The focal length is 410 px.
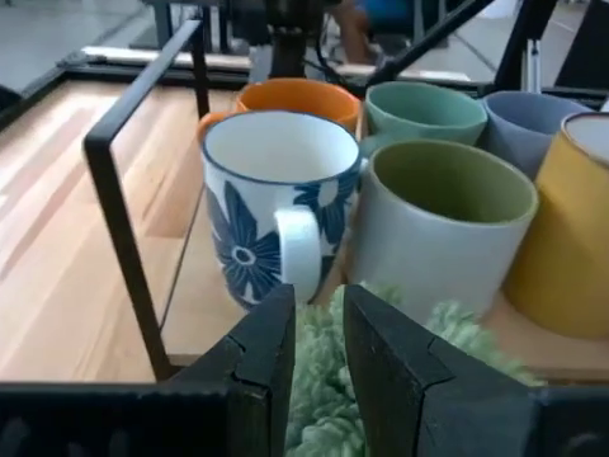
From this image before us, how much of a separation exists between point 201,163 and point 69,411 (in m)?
0.479

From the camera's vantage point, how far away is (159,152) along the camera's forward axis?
503mm

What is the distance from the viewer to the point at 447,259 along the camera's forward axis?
220 mm

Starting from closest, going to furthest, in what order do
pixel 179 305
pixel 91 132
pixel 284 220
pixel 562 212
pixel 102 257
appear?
1. pixel 91 132
2. pixel 284 220
3. pixel 562 212
4. pixel 179 305
5. pixel 102 257

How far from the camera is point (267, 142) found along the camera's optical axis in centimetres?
25.0

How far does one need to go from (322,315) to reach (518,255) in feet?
0.543

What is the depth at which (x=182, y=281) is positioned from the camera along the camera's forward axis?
27.9 centimetres

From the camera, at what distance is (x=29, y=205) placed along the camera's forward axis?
40.0 centimetres

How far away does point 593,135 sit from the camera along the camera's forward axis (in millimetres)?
252

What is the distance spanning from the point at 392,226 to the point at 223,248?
0.307 ft

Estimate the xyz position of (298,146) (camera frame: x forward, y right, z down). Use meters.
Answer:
(0.254, -0.004, -0.050)

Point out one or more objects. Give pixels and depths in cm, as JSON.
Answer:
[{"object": "olive mug", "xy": [443, 229], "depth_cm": 21.0}, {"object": "shelf", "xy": [119, 217], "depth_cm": 17.0}, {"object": "blue-flowered mug", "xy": [260, 217], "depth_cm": 19.9}]

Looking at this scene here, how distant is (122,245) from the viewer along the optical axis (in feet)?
0.590

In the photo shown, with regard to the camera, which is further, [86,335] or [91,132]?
[86,335]

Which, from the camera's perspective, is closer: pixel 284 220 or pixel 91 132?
pixel 91 132

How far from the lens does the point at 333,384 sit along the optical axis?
14.4 cm

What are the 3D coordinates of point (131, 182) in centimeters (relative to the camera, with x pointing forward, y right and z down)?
(44.9, -19.3, -5.1)

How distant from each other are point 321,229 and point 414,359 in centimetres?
14.5
